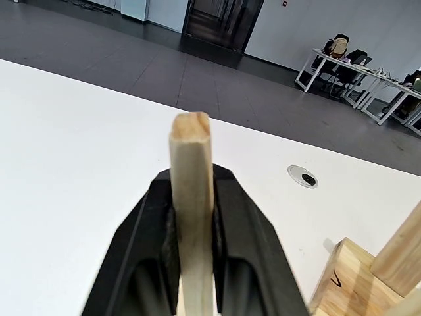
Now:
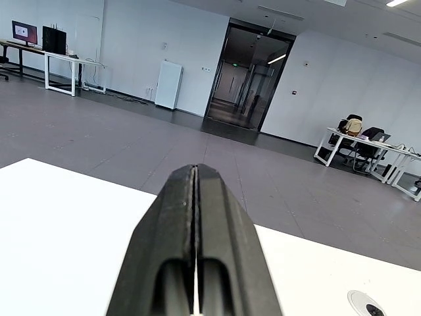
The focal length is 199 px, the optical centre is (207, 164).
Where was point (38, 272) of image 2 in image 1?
out of view
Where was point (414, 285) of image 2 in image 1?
[347, 166]
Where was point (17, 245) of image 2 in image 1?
out of view
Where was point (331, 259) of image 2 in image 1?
[281, 146]
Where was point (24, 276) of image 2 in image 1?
out of view
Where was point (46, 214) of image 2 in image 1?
out of view
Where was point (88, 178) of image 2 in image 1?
[40, 71]
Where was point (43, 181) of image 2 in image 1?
out of view
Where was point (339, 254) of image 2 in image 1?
[290, 143]
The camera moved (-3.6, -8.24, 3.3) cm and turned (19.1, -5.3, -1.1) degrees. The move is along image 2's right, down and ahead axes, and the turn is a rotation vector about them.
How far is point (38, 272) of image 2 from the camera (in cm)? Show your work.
Same point in image 1: out of view, so can't triangulate
Estimated depth ≈ 25.1 cm
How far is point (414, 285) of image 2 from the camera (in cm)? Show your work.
Same point in image 1: (347, 166)
Lens distortion: too large to triangulate
Estimated depth ≈ 41.4 cm
